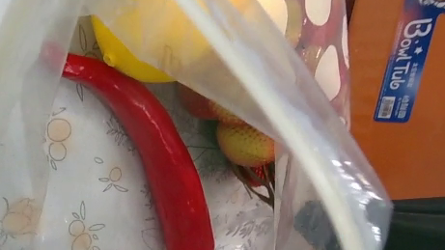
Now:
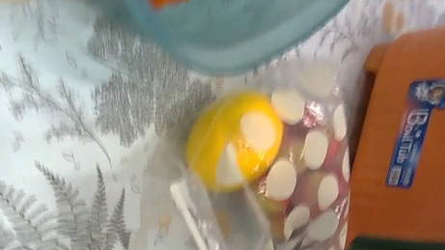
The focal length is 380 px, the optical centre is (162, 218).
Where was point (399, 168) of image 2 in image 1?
[392, 96]
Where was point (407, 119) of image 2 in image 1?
[404, 30]
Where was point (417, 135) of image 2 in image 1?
[418, 51]
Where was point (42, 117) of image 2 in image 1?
out of view
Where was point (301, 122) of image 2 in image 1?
out of view
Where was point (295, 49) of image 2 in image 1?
out of view
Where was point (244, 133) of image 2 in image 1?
out of view
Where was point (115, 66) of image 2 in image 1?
out of view
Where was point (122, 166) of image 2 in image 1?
out of view
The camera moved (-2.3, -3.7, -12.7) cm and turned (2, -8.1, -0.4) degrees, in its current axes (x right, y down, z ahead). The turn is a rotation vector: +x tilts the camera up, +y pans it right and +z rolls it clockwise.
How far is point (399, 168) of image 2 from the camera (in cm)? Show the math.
Match in image 1: (392, 96)
Lens distortion: small
Corrected for the turn = (392, 96) rotated by (-2, 8.1, 0.4) degrees = (471, 101)
Parallax in x = 471 − 399 = 72 px
Pixels from centre = 471 − 162 = 309 px
Depth = (focal length × move right − pixels from centre × move ahead) ÷ parallax = (380 × (-2.3) − 309 × (-12.7)) ÷ 72 = (-874 − (-3924.3)) ÷ 72 = 3050.3 ÷ 72 = 42.4 cm
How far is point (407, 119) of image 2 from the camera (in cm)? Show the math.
Match in image 1: (404, 30)
Lens distortion: small
Corrected for the turn = (404, 30) rotated by (-2, 8.1, 0.4) degrees = (484, 29)
Parallax in y = 29 − 119 = -90 px
Pixels from centre = 29 − 218 = -189 px
Depth = (focal length × move down − pixels from centre × move ahead) ÷ parallax = (380 × (-3.7) − (-189) × (-12.7)) ÷ (-90) = (-1406 − 2400.3) ÷ (-90) = -3806.3 ÷ (-90) = 42.3 cm
